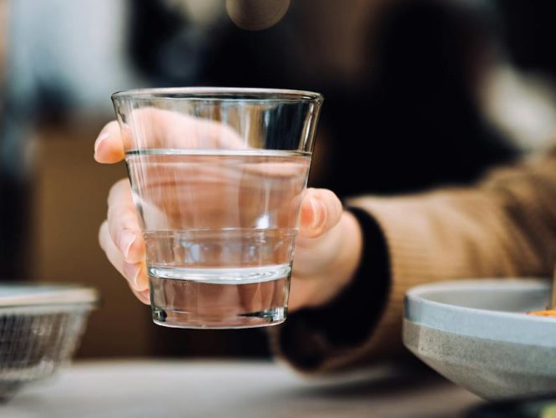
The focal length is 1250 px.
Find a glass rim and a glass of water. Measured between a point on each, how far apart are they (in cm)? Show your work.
Glass rim: at (219, 94), depth ~ 49.9 cm
Glass of water: at (218, 198), depth ~ 50.7 cm
Gap in the image plane ~ 4.1 cm
Depth gap = 50.7 - 49.9 = 0.8 cm
Straight-line distance = sqrt(gap in the image plane**2 + depth gap**2) = sqrt(4.1**2 + 0.8**2) = 4.2 cm
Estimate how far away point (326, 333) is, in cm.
75.6
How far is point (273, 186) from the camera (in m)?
0.513
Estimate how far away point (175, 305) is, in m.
0.516
